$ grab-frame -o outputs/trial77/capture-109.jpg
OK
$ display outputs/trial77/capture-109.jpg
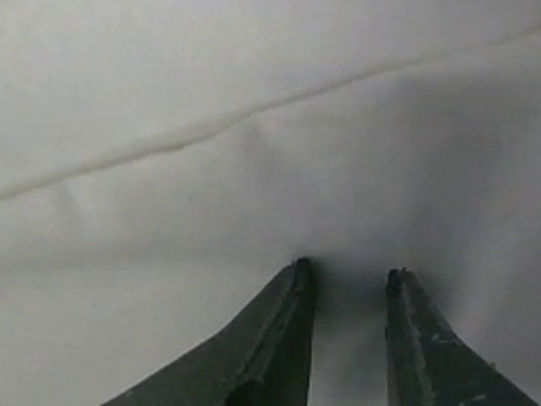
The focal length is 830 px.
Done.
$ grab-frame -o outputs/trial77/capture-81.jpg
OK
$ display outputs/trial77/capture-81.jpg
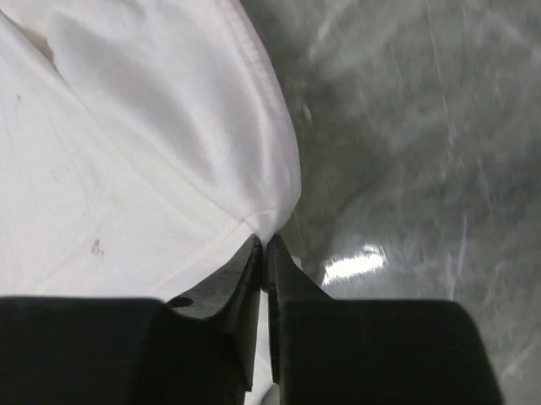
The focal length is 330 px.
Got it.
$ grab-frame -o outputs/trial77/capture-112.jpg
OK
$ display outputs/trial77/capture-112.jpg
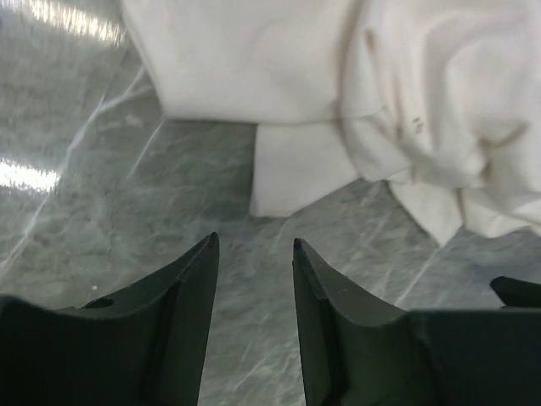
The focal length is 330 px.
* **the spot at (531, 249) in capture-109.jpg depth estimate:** 0.144 m
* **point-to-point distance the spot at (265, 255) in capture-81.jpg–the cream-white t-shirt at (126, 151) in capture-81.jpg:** 0.178 m
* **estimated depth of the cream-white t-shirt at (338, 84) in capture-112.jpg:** 0.196 m
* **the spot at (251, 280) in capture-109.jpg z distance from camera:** 0.153 m
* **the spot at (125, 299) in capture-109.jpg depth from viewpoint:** 0.158 m
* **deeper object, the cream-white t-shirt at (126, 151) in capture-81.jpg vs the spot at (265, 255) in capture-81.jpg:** the cream-white t-shirt at (126, 151) in capture-81.jpg
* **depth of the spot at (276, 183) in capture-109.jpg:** 0.143 m
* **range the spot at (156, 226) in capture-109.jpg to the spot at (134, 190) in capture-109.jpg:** 0.008 m
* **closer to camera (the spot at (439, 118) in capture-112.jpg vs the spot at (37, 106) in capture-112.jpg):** the spot at (37, 106) in capture-112.jpg
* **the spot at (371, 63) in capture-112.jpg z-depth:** 0.177 m
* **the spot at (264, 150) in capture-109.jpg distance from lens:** 0.140 m
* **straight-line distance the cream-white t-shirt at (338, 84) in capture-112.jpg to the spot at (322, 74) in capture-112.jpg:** 0.011 m
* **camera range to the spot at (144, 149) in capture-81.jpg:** 0.239 m
